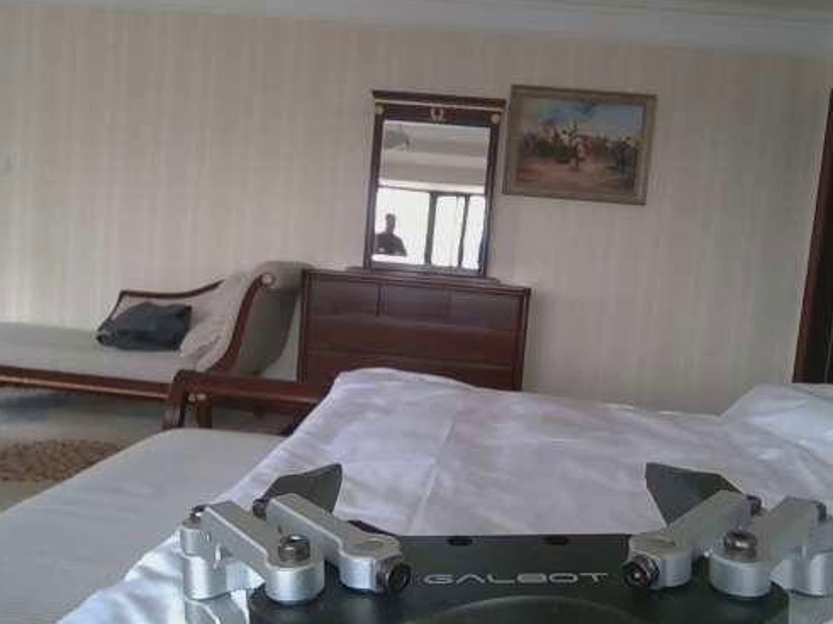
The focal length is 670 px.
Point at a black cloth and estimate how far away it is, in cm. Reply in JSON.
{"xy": [153, 328], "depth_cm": 331.1}
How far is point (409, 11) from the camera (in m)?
3.682
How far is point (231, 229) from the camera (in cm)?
383.1
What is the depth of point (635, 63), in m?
3.655
